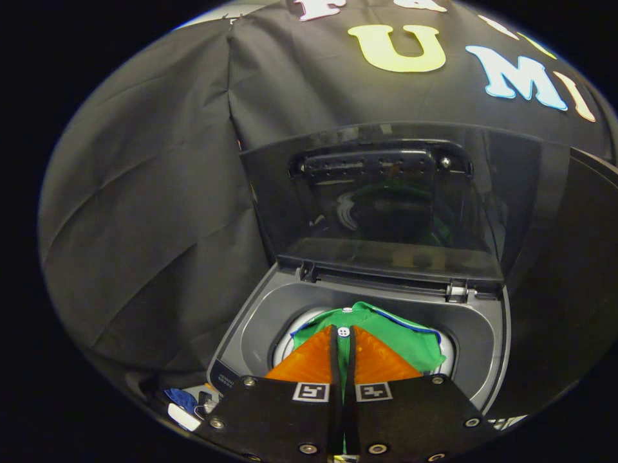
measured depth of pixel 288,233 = 13.7 in
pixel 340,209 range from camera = 10.5 in
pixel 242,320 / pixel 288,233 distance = 6.9 in
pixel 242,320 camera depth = 10.8 in
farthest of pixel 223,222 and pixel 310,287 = pixel 223,222
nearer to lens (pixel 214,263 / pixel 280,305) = pixel 280,305
